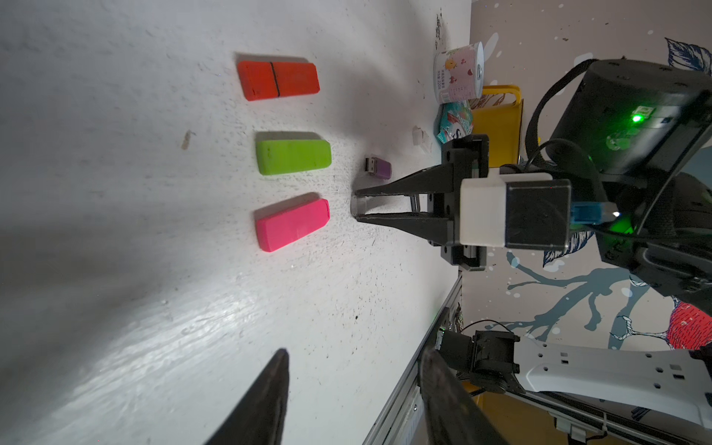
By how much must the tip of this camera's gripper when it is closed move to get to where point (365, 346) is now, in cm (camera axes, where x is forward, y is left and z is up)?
(16.6, -1.1, -7.5)

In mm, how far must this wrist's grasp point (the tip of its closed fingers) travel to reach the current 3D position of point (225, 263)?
78

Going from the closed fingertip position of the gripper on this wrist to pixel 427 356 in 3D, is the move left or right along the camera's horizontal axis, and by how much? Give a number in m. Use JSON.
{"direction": "right", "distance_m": 0.026}

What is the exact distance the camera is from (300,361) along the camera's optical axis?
179mm

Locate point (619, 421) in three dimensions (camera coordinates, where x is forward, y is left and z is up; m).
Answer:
(0.607, -0.646, -0.464)

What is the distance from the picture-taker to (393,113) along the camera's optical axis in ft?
0.925

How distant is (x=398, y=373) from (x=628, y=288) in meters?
0.596

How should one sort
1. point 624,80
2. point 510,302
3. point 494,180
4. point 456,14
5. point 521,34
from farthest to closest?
point 510,302 → point 521,34 → point 456,14 → point 624,80 → point 494,180

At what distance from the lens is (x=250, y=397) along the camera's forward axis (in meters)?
0.070

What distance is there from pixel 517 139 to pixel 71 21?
59.8cm

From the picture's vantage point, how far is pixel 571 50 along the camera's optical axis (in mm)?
566

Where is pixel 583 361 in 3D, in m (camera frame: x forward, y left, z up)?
(0.355, -0.326, -0.192)

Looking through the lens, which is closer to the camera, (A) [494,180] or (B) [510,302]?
(A) [494,180]

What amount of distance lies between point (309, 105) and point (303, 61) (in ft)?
0.083

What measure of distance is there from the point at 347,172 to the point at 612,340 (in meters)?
0.787

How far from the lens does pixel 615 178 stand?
0.587 feet

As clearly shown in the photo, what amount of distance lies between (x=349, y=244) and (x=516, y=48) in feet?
2.336

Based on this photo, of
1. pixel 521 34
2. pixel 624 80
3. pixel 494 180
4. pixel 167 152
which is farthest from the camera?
pixel 521 34

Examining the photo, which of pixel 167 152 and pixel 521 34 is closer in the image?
pixel 167 152

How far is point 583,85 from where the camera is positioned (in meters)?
0.167

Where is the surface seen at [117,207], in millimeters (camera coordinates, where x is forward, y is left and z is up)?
(91, 86, 3)

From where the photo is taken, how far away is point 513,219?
11.7 cm

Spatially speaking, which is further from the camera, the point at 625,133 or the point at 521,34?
the point at 521,34

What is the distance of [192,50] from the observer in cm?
10.8

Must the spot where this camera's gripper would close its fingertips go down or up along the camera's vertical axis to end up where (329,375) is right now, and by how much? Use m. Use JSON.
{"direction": "down", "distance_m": 0.074}

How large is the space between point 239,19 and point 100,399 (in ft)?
0.530

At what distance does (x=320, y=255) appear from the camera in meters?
0.191
